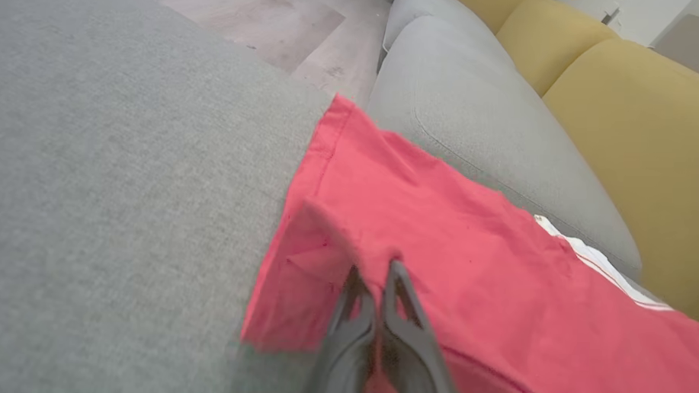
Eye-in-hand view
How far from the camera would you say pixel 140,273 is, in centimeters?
15cm
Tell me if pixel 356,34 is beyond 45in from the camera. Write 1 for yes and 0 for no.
1
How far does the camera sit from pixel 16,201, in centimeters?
15cm
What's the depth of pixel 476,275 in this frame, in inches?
9in
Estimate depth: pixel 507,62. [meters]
1.44m
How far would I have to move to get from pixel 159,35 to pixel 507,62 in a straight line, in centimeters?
142cm
